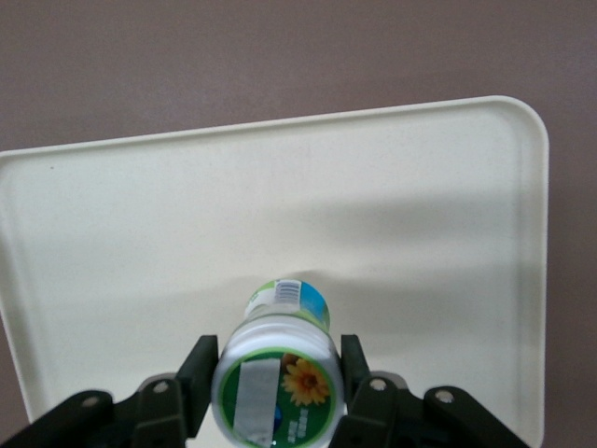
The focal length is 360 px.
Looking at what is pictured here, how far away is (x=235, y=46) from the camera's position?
0.234 meters

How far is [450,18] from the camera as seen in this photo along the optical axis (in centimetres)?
22.4

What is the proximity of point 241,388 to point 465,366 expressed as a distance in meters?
0.194

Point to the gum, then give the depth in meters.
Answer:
(277, 372), 0.138 meters

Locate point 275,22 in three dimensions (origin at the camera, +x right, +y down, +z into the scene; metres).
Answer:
(-0.018, -0.130, 0.231)

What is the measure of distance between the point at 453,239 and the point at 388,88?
111 mm

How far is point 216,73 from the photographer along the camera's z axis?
9.36 inches

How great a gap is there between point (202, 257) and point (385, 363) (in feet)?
0.510

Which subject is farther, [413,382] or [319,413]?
[413,382]

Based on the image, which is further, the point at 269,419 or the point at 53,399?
the point at 53,399

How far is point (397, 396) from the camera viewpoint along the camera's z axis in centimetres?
10.1

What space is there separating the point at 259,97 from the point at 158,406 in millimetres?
196

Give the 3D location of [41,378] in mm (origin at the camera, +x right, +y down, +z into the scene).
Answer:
(-206, 122, 281)

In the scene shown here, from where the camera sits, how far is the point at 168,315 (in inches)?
10.55

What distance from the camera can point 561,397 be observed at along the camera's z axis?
0.265 meters

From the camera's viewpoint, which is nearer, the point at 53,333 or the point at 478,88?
the point at 478,88

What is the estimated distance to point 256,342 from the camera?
0.138 m

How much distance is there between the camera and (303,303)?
18.6 centimetres
